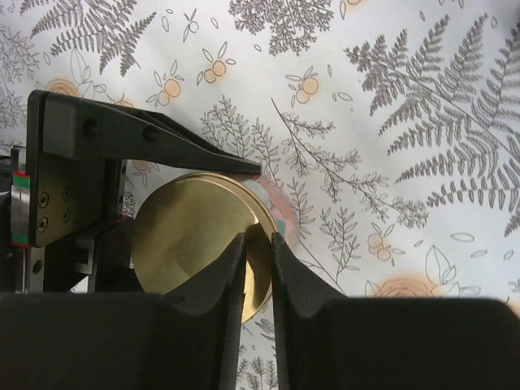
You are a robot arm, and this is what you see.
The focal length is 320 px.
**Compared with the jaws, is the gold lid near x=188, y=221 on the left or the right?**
Relative to the end effector, the gold lid near x=188, y=221 falls on the left.

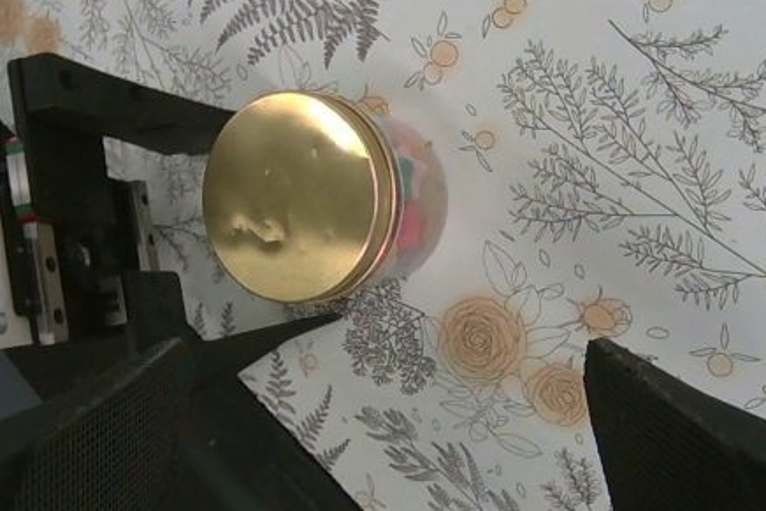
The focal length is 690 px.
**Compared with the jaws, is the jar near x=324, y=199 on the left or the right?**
Relative to the end effector, the jar near x=324, y=199 falls on the left.

